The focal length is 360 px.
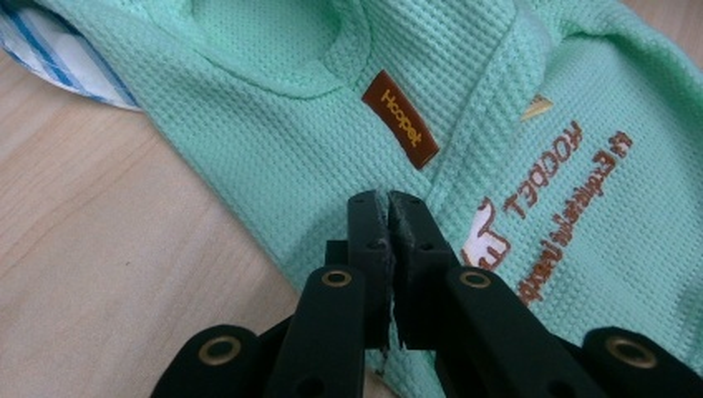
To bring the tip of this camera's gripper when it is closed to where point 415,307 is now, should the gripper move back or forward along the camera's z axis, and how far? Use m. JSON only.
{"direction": "back", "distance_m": 0.040}

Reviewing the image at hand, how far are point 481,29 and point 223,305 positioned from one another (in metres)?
0.105

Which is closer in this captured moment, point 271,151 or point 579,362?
point 579,362

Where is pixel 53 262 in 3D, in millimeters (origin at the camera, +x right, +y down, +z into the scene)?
(-86, 18, 103)

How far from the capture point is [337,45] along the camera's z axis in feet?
0.353

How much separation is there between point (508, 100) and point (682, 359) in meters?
0.084

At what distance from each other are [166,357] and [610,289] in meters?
0.124

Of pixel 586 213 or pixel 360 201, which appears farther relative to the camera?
pixel 586 213

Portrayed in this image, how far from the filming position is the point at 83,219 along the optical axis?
10.7cm

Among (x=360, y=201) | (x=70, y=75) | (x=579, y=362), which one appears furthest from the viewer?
(x=70, y=75)

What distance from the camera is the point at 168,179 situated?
0.114 meters

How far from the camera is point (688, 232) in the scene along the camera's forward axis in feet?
0.409

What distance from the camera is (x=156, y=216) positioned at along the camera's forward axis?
110 mm

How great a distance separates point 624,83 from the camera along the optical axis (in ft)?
0.436

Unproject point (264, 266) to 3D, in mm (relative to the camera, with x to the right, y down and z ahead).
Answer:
(-26, 20, 109)

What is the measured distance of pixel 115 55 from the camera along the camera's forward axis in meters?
0.098

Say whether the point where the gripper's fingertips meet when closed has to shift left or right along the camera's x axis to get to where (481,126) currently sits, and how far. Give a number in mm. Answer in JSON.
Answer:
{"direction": "right", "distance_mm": 25}

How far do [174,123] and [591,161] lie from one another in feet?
0.436

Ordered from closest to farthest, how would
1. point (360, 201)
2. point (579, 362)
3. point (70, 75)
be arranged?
point (579, 362) → point (360, 201) → point (70, 75)

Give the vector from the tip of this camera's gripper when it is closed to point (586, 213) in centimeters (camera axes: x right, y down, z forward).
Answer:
(7.0, -0.3, 0.8)

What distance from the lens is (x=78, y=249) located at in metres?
0.105

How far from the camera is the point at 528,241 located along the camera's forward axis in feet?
0.343

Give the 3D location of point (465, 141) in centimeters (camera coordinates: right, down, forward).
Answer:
(3.0, -1.5, 9.6)

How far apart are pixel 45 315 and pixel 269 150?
0.077m

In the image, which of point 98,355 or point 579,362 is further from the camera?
point 98,355

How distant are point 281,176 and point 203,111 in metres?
0.029

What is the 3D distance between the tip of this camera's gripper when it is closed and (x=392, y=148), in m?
0.026
